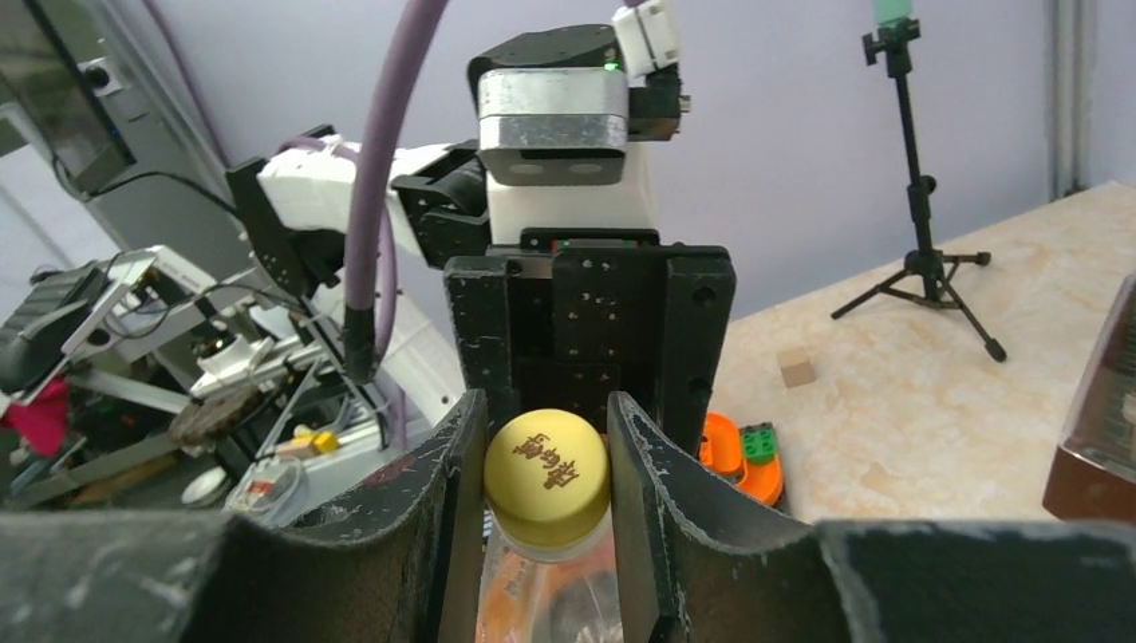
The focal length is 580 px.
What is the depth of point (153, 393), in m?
2.54
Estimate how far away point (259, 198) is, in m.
0.44
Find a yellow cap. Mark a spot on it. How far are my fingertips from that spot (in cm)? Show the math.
Where the fingertips would meet: pixel (552, 405), depth ≈ 14.9 cm
Yellow cap: pixel (545, 458), depth ≈ 12.9 cm
Ahead = object depth - fingertip depth = 12.9 - 14.9 = -2.0 cm
Right of the fingertips ≈ -0.1 cm
Down from the fingertips ≈ 0.9 cm
Straight-line distance = √(ahead² + right² + down²) = √((-2.0)² + (-0.1)² + 0.9²) = 2.2 cm
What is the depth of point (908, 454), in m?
0.52
